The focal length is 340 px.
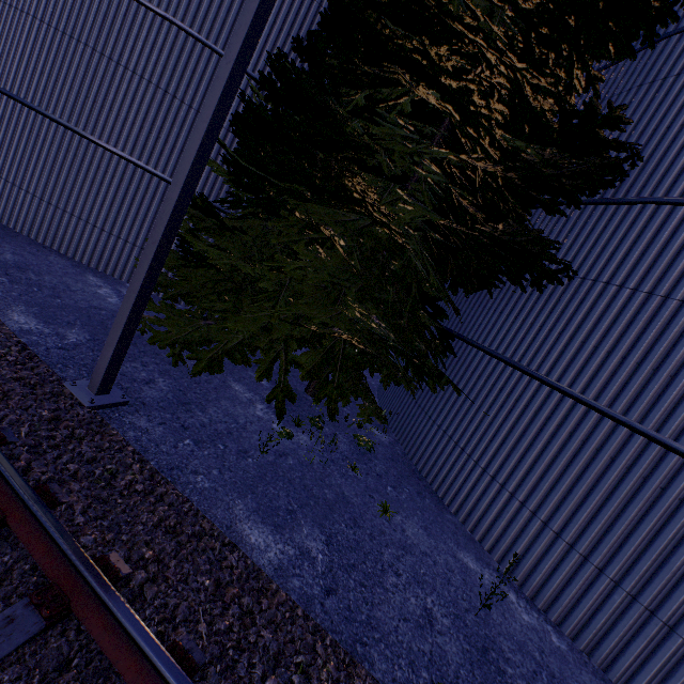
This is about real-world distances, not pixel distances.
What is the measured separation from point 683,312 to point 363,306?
457 centimetres

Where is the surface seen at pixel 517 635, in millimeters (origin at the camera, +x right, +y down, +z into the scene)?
(2070, 3455, 4027)

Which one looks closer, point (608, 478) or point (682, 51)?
point (608, 478)

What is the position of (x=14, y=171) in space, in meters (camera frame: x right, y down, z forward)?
(-7.77, -4.04, 8.11)

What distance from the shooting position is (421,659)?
312cm

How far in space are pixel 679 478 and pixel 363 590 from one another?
3991 mm

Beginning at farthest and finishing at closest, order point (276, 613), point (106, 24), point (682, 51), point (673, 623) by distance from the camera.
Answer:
point (106, 24) → point (682, 51) → point (673, 623) → point (276, 613)

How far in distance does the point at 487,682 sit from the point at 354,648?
4.81ft

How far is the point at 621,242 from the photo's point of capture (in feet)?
17.4

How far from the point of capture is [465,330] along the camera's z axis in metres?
7.50

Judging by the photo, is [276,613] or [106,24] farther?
[106,24]

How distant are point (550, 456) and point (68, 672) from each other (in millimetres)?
5677

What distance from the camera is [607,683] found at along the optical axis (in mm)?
4031

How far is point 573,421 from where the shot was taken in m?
5.06

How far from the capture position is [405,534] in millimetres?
4758

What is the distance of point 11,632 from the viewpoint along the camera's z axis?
1.85 meters

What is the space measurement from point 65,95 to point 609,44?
10845 mm

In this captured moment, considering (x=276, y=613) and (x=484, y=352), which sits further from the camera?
(x=484, y=352)

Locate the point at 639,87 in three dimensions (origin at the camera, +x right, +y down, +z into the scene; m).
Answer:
(5.25, -4.49, 6.03)

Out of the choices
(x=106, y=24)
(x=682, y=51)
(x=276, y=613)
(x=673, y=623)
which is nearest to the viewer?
(x=276, y=613)

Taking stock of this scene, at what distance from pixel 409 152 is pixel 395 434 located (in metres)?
5.93

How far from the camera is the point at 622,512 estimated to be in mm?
4391

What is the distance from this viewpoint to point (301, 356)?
634 centimetres
